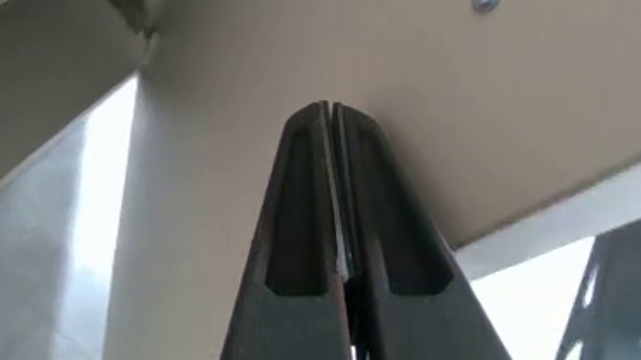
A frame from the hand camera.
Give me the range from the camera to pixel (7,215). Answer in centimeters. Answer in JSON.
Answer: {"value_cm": 64.6}
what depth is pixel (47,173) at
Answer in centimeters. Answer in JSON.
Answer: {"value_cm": 69.0}
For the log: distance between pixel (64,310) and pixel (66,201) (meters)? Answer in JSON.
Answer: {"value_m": 0.135}
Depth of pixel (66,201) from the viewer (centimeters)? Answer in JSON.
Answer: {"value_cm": 68.9}
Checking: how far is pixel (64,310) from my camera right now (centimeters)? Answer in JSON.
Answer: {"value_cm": 64.0}
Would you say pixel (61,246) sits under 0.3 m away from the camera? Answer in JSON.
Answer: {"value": false}
